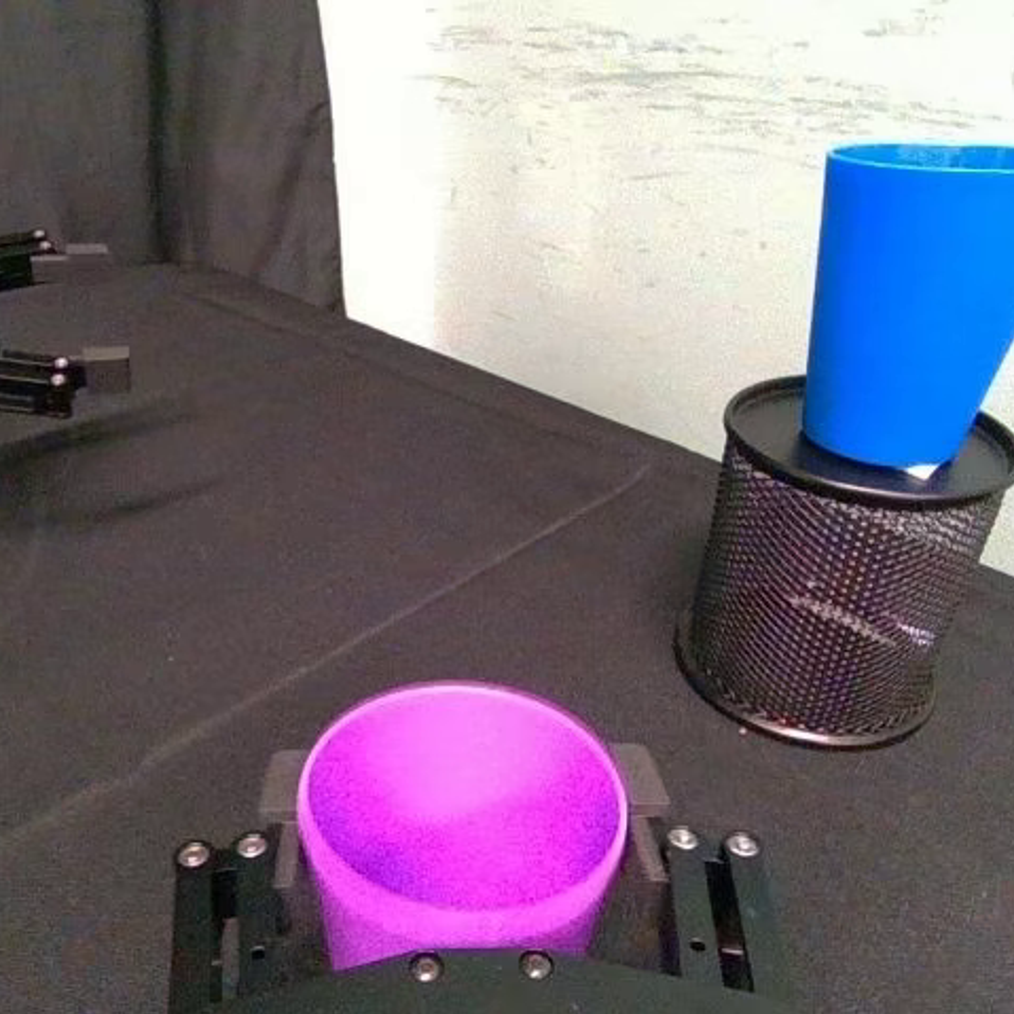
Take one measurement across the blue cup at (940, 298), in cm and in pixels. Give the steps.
True size ≈ 9.3 cm
Edges: (925, 465), (955, 147)
Size in pixels = √((955 - 925)² + (465 - 147)²) = 319 px
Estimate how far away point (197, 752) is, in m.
0.28
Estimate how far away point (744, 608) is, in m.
0.27
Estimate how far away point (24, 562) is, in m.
0.38
